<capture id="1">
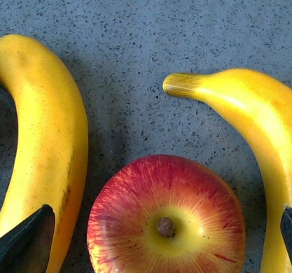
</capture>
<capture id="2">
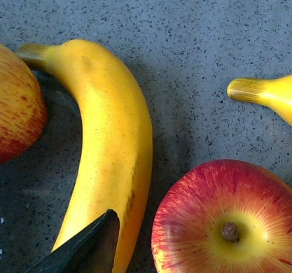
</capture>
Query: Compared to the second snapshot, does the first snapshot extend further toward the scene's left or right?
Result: Right
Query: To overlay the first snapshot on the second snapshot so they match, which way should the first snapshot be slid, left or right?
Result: Right
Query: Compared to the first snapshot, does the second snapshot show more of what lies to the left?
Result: Yes
